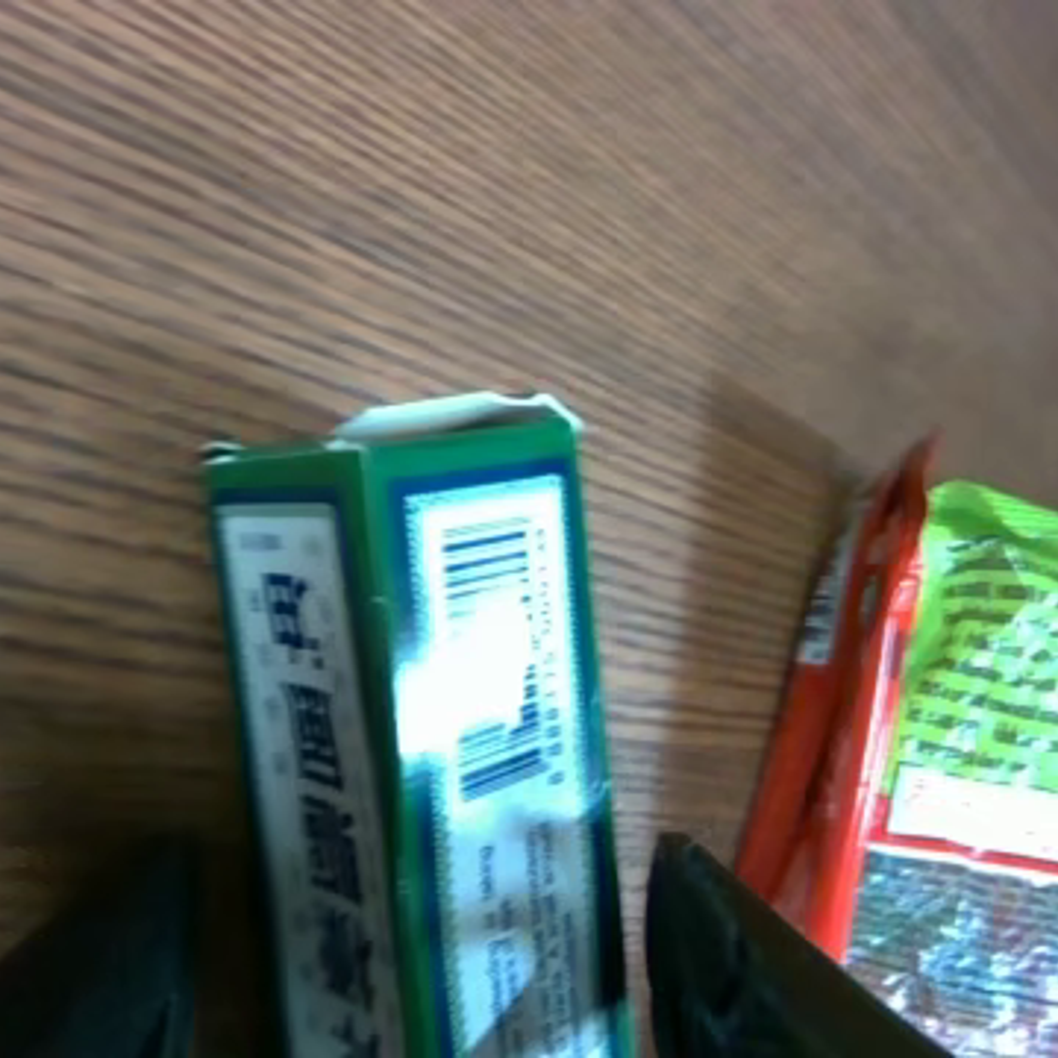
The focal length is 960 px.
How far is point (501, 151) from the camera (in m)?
0.128
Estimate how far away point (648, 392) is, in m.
0.147
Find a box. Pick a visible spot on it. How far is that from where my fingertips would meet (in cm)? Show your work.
Where the fingertips would meet: pixel (417, 877), depth ≈ 9.5 cm
Box: pixel (401, 527), depth ≈ 7.5 cm
Ahead = object depth - fingertip depth = 7.5 - 9.5 = -2.0 cm
Right of the fingertips ≈ -0.1 cm
Down from the fingertips ≈ -3.5 cm
Distance = sqrt(ahead^2 + right^2 + down^2) = sqrt((-2.0)^2 + (-0.1)^2 + (-3.5)^2) = 4.0 cm
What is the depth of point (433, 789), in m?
0.077
